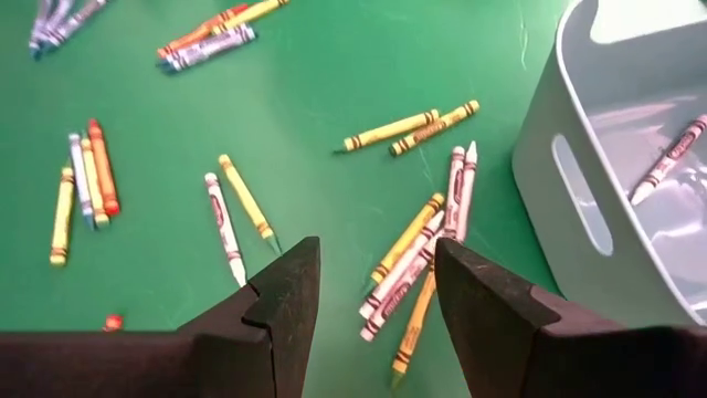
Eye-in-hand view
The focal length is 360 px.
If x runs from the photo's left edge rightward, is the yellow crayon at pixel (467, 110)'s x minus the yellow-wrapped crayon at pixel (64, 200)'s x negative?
no
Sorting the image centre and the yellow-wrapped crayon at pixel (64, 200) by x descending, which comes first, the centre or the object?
the centre
